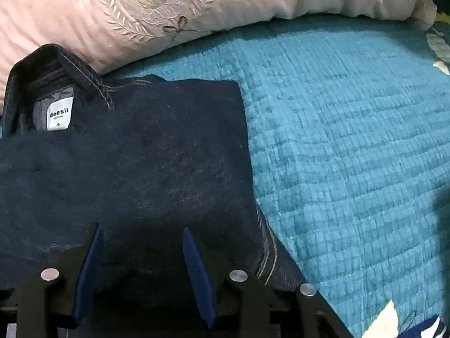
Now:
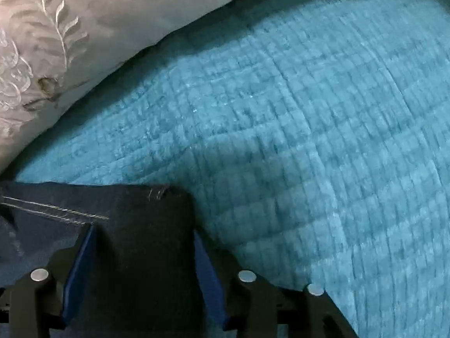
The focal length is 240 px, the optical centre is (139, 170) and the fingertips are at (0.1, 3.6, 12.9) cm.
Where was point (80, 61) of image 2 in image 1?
[202, 17]
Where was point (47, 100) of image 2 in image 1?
[176, 29]
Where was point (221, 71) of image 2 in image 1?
[259, 48]
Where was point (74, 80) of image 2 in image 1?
[193, 26]
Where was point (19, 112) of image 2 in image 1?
[158, 29]
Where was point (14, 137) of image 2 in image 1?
[139, 45]
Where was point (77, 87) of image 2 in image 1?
[191, 31]
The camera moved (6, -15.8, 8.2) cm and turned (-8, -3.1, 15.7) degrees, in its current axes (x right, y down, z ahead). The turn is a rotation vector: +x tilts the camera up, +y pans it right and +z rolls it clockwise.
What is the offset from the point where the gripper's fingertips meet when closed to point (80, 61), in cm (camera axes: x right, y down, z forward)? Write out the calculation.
In image 1: (202, 17)
Lens distortion: too large to triangulate
Estimated depth ≈ 11.3 cm
Right of the camera ≈ -3.1 cm
Down from the camera ≈ -5.6 cm
From the fingertips = (right, down, depth) − fingertips = (-3.1, -5.6, 11.3) − (0.1, 3.6, 12.9) = (-3.2, -9.2, -1.6) cm
If I closed now, would that point be between the fingertips? no
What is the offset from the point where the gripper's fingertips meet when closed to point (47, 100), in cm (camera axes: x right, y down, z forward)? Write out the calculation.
In image 1: (176, 29)
Lens distortion: too large to triangulate
Estimated depth ≈ 13.4 cm
Right of the camera ≈ -5.6 cm
Down from the camera ≈ -4.2 cm
From the fingertips = (right, down, depth) − fingertips = (-5.6, -4.2, 13.4) − (0.1, 3.6, 12.9) = (-5.7, -7.8, 0.5) cm
If I closed now, would that point be between the fingertips? no
